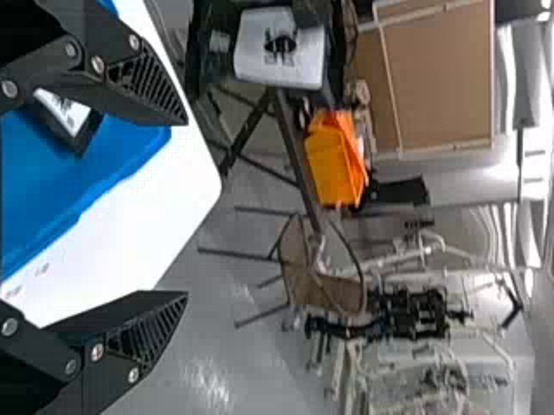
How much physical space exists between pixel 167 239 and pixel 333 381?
354.1 cm

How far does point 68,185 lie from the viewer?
433 millimetres

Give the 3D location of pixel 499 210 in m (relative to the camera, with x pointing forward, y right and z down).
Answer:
(4.548, 2.856, 0.033)

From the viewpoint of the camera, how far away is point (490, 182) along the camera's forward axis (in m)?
4.485

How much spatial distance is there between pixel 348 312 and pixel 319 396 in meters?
1.823

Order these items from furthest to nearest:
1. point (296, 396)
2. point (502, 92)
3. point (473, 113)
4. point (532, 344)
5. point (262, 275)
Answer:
point (532, 344)
point (502, 92)
point (473, 113)
point (296, 396)
point (262, 275)

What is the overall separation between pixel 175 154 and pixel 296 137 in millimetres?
720

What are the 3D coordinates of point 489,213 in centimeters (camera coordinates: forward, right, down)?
(460.8, 274.9, 7.8)

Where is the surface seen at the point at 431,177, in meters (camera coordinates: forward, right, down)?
(4.777, 2.046, -0.402)

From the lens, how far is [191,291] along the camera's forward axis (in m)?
1.950

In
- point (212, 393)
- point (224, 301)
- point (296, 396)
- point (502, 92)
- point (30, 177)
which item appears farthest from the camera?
point (502, 92)

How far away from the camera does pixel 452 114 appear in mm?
3397

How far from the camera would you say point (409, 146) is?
3665 mm

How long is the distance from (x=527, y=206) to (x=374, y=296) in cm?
284.8

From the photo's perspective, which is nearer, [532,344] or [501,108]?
[501,108]

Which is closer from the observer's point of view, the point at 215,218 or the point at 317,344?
the point at 215,218

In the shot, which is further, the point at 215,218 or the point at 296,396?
the point at 296,396

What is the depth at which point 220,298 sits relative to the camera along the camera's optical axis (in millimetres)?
2183

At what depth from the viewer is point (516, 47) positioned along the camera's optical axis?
352.2cm

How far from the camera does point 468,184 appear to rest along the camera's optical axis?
460.7cm

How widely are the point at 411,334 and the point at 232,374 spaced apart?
152.1 centimetres

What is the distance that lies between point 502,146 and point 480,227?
110.9 centimetres

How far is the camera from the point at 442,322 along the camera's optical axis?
2790 millimetres
